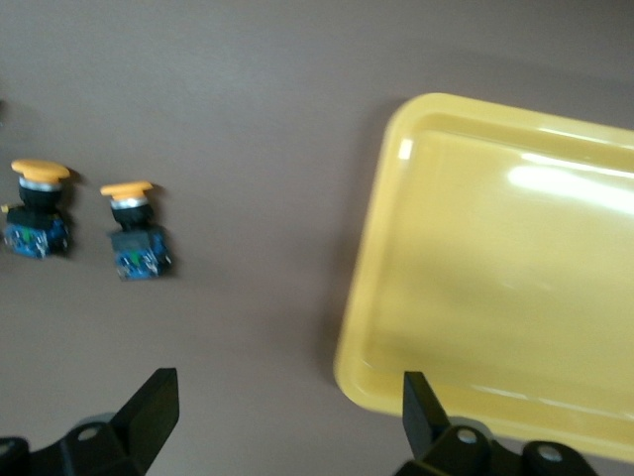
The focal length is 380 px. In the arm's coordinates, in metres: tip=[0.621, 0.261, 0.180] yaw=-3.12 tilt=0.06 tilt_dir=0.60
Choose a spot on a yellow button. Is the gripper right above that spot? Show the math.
Yellow button: pixel (36, 171)
Spot straight below the gripper: (315, 276)
Gap right in the image ≈ -0.221 m
Gap up in the image ≈ 0.096 m
Image right, in the arm's axes = (cos(yaw), sin(yaw)) = (cos(-3.12), sin(-3.12)) = (-1.000, -0.022)
Image up, in the arm's axes = (-sin(yaw), cos(yaw)) = (0.022, -1.000)
Move = gap right × image right + gap up × image up = -0.221 × (-1.000, -0.022) + 0.096 × (0.022, -1.000) = (0.223, -0.091) m
Goal = tip + move = (0.621, 0.261) + (0.223, -0.091) = (0.844, 0.170) m
Distance to move = √(0.223² + (-0.091)²) = 0.241 m
Lined up (within 0.02 m)? 0.241 ≥ 0.02, so no
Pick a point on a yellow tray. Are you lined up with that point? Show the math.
Yellow tray: pixel (493, 280)
Spot straight below the gripper: (315, 276)
Gap right in the image ≈ 0.155 m
Gap up in the image ≈ -0.003 m
Image right, in the arm's axes = (cos(yaw), sin(yaw)) = (cos(-3.12), sin(-3.12)) = (-1.000, -0.022)
Image up, in the arm's axes = (-sin(yaw), cos(yaw)) = (0.022, -1.000)
Move = gap right × image right + gap up × image up = 0.155 × (-1.000, -0.022) + (-0.003) × (0.022, -1.000) = (-0.155, 0.000) m
Goal = tip + move = (0.621, 0.261) + (-0.155, 0.000) = (0.466, 0.261) m
Distance to move = √((-0.155)² + 0.000²) = 0.155 m
Lined up (within 0.02 m)? 0.155 ≥ 0.02, so no
